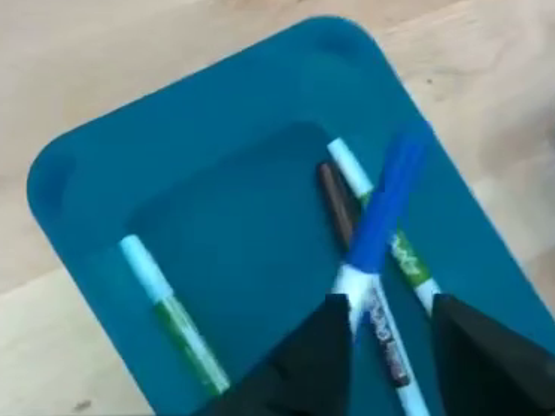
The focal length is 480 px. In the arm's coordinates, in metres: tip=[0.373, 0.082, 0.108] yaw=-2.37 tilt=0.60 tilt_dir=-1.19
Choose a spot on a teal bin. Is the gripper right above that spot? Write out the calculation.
Teal bin: at (84, 178)
Going straight down, the gripper lands at: (299, 318)
Gap right in the image ~ -0.083 m
Gap up in the image ~ 0.044 m
Image right, in the arm's axes = (cos(yaw), sin(yaw)) = (cos(-2.37), sin(-2.37)) = (-0.717, -0.697)
Image up, in the arm's axes = (-sin(yaw), cos(yaw)) = (0.697, -0.717)
Move = gap right * image right + gap up * image up = -0.083 * (-0.717, -0.697) + 0.044 * (0.697, -0.717) = (0.090, 0.026) m
Goal = tip + move = (0.373, 0.082) + (0.090, 0.026) = (0.463, 0.108) m
Distance to move = sqrt(0.090**2 + 0.026**2) = 0.094 m
Lined up (within 0.02 m)? 0.094 >= 0.02, so no
